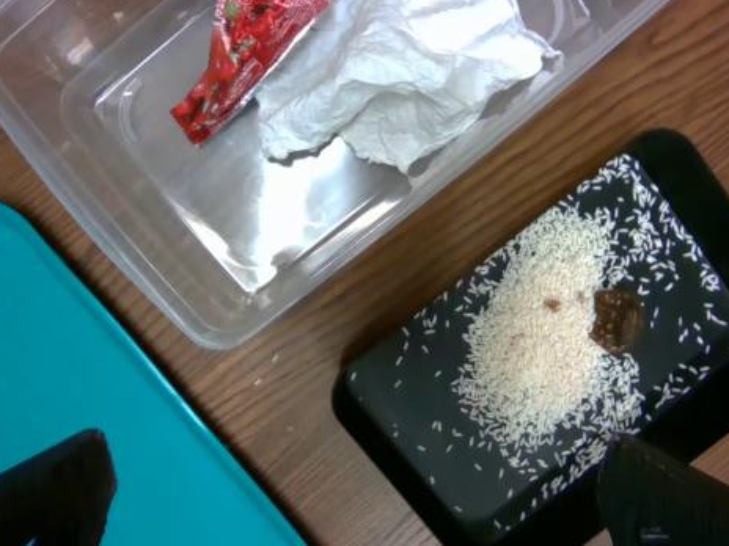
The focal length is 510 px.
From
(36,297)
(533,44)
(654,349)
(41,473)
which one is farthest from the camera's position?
(654,349)

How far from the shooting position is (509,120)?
1.050 ft

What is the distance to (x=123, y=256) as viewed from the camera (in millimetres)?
229

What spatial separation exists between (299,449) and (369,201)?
0.18 m

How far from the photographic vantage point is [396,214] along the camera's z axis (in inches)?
12.13

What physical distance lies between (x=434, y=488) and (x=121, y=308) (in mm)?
246

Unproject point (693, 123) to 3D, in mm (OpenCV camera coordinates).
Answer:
(224, -102, 349)

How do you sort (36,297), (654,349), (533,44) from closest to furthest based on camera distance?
1. (533,44)
2. (36,297)
3. (654,349)

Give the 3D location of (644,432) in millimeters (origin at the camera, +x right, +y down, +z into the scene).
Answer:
(197, 112, 360)

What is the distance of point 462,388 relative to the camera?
1.145ft

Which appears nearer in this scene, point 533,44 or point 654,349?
point 533,44

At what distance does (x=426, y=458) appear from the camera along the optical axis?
1.156ft

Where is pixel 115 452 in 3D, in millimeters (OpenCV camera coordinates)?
(-168, 121, 337)

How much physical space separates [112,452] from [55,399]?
5.2cm

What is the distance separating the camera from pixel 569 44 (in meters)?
0.33

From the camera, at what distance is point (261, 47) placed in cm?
28.8

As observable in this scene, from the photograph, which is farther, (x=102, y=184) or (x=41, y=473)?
(x=102, y=184)

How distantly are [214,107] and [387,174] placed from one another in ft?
0.37

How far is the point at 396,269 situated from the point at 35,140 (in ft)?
0.70

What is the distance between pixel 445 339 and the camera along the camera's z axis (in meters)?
0.34

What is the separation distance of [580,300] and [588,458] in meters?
0.11

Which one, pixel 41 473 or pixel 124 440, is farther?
pixel 124 440

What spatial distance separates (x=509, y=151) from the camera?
1.123 ft
